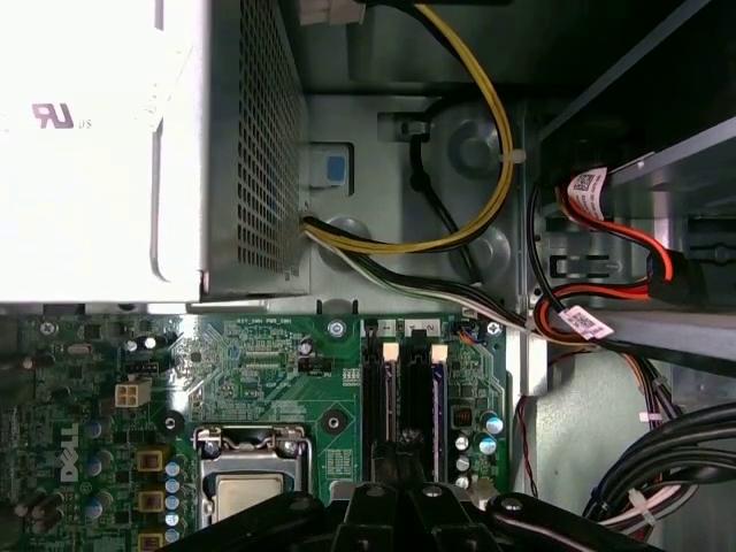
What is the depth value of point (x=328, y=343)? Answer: Depth: 21.2 cm.
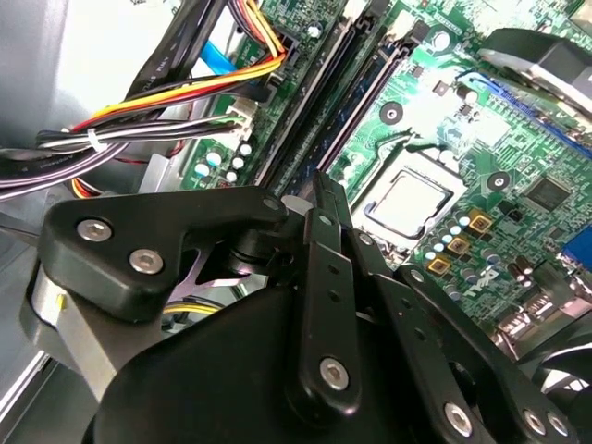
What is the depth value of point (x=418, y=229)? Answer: Depth: 21.8 cm.
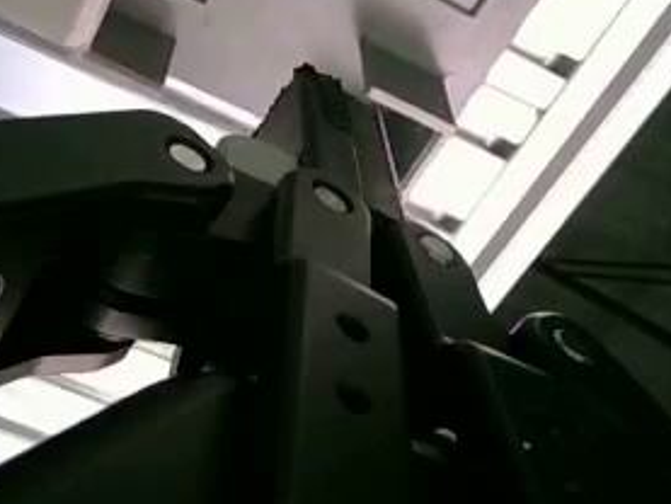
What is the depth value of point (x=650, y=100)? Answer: Depth: 37.1 cm.
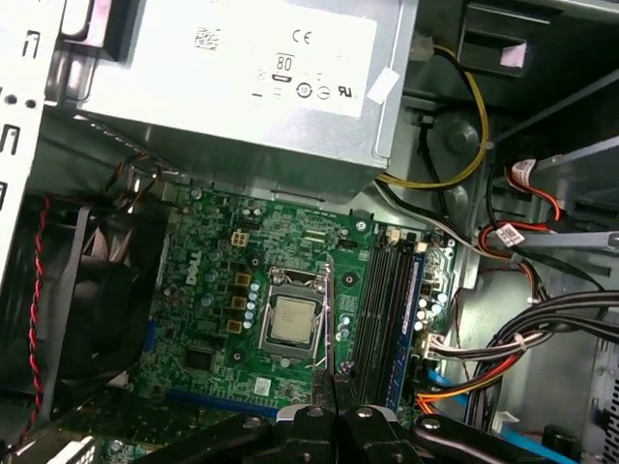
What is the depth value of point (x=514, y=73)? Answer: Depth: 16.6 cm.
